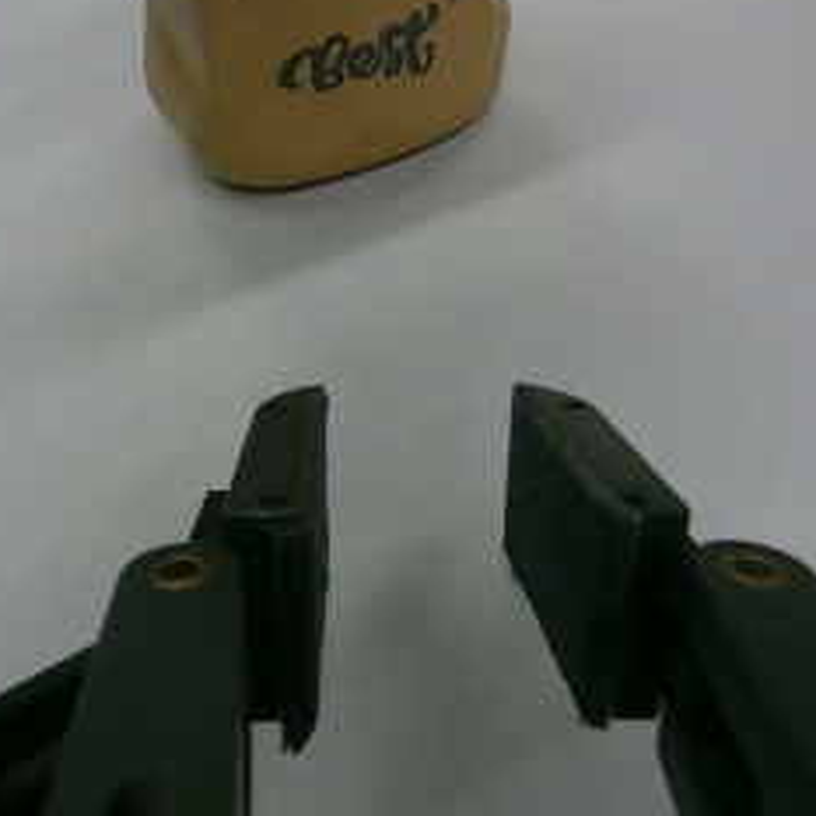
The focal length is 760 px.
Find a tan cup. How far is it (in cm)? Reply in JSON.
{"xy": [316, 71], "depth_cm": 14.9}
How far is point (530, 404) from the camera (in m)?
0.097
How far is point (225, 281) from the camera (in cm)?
16.8
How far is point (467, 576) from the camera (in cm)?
12.6
